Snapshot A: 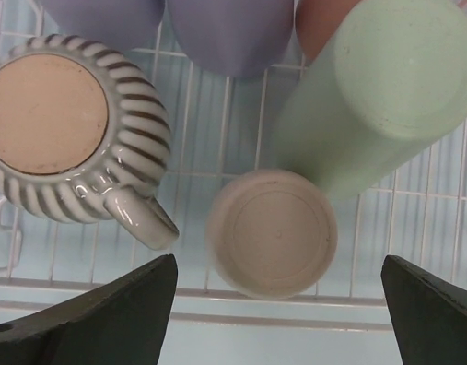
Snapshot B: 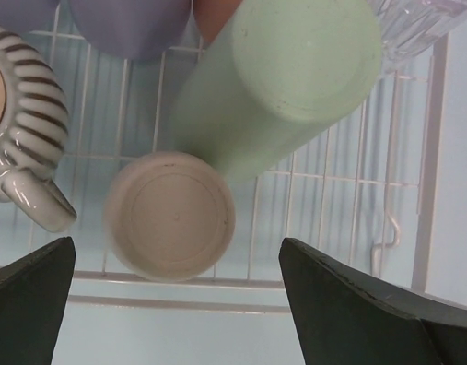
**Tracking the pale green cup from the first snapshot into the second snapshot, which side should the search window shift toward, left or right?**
left

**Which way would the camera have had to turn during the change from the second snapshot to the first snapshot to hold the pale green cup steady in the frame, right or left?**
right

